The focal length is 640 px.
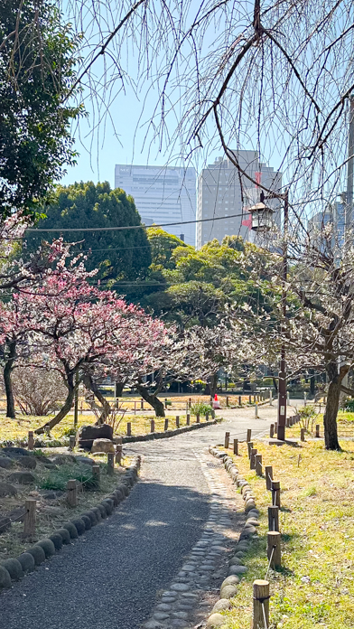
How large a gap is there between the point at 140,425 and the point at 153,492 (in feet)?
33.9

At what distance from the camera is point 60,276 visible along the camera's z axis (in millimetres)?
15191

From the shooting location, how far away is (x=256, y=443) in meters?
15.6

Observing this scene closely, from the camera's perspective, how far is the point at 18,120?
8.61 metres

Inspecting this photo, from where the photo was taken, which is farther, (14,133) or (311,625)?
(14,133)

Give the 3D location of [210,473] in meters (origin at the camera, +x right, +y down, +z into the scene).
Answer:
(0.65, 3.04, 12.19)

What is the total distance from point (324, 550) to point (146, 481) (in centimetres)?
574

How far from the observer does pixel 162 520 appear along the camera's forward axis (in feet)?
26.3

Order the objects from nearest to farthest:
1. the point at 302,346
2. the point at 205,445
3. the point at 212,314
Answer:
the point at 302,346
the point at 205,445
the point at 212,314

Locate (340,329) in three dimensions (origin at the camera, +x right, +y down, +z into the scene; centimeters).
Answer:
(317, 30, 1255)

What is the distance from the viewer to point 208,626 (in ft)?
14.1

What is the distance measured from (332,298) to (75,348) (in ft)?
23.0

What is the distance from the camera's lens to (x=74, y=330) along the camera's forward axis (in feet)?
50.9

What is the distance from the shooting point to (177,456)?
14361 mm

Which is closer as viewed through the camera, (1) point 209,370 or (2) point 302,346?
(2) point 302,346

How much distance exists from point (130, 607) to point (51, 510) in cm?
255

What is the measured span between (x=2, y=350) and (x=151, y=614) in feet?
39.4

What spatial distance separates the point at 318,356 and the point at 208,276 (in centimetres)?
2409

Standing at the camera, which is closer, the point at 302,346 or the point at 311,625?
the point at 311,625

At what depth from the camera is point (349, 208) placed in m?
3.29

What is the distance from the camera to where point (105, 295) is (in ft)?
62.5

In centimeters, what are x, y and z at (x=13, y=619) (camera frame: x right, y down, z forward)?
(-117, 219, 447)

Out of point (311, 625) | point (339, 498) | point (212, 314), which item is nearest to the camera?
point (311, 625)
